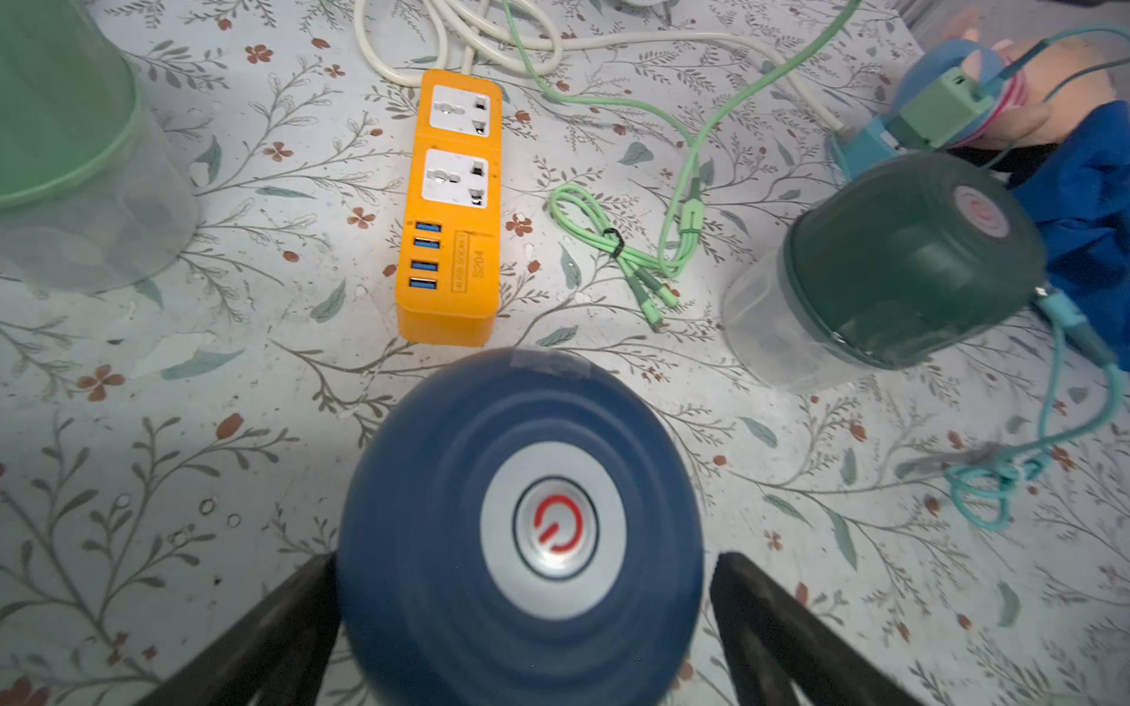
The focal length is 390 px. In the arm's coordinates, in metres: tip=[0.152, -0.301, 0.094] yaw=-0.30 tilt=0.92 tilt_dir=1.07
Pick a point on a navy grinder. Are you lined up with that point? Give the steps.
Navy grinder: at (519, 519)
Going straight down, the gripper lands at: (537, 573)
Error right in the picture: about -0.009 m
Error up in the picture: about 0.010 m
Picture right, in the arm's axes = (cos(yaw), sin(yaw)) = (cos(-0.30), sin(-0.30)) = (0.955, -0.296)
Picture up, in the arm's axes = (-sin(yaw), cos(yaw)) = (0.296, 0.955)
Move = error right * picture right + error up * picture up = -0.009 * (0.955, -0.296) + 0.010 * (0.296, 0.955) = (-0.006, 0.012) m
Target = tip + move = (0.152, -0.301) + (-0.006, 0.012) = (0.146, -0.289) m
Distance to move = sqrt((-0.006)^2 + 0.012^2) = 0.013 m
Lined up (within 0.02 m)? 0.013 < 0.02, so yes
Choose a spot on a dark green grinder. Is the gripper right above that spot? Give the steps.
Dark green grinder: at (906, 269)
Going straight down, the gripper lands at: (537, 573)
Error right in the picture: about 0.158 m
Error up in the picture: about 0.103 m
Picture right, in the arm's axes = (cos(yaw), sin(yaw)) = (cos(-0.30), sin(-0.30)) = (0.955, -0.296)
Picture up, in the arm's axes = (-sin(yaw), cos(yaw)) = (0.296, 0.955)
Move = error right * picture right + error up * picture up = 0.158 * (0.955, -0.296) + 0.103 * (0.296, 0.955) = (0.181, 0.052) m
Target = tip + move = (0.152, -0.301) + (0.181, 0.052) = (0.333, -0.249) m
Distance to move = sqrt(0.181^2 + 0.052^2) = 0.188 m
Lined up (within 0.02 m)? 0.188 >= 0.02, so no
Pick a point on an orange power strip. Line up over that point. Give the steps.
Orange power strip: at (453, 202)
Going straight down, the gripper lands at: (537, 573)
Error right in the picture: about -0.029 m
Error up in the picture: about 0.154 m
Picture right, in the arm's axes = (cos(yaw), sin(yaw)) = (cos(-0.30), sin(-0.30)) = (0.955, -0.296)
Picture up, in the arm's axes = (-sin(yaw), cos(yaw)) = (0.296, 0.955)
Move = error right * picture right + error up * picture up = -0.029 * (0.955, -0.296) + 0.154 * (0.296, 0.955) = (0.018, 0.156) m
Target = tip + move = (0.152, -0.301) + (0.018, 0.156) = (0.170, -0.145) m
Distance to move = sqrt(0.018^2 + 0.156^2) = 0.157 m
Lined up before the move (within 0.02 m)? 0.157 >= 0.02, so no
